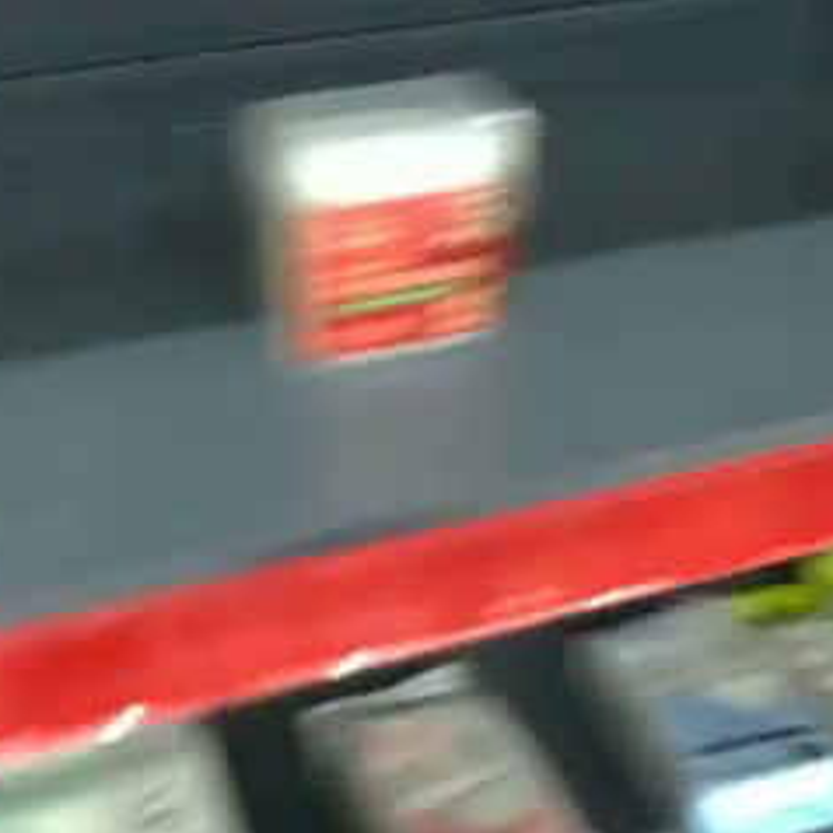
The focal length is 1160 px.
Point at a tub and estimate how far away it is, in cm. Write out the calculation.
Location: (390, 215)
Opposite edges: (380, 87), (417, 347)
Apparent size = √((417 - 380)² + (347 - 87)²) = 263 px
Real size ≈ 9.8 cm
Depth = focal length × real size / apparent size = 1160 × 9.8 / 263 = 43.2 cm
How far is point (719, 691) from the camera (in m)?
0.822
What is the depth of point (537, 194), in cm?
55.8
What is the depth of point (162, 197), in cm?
59.4
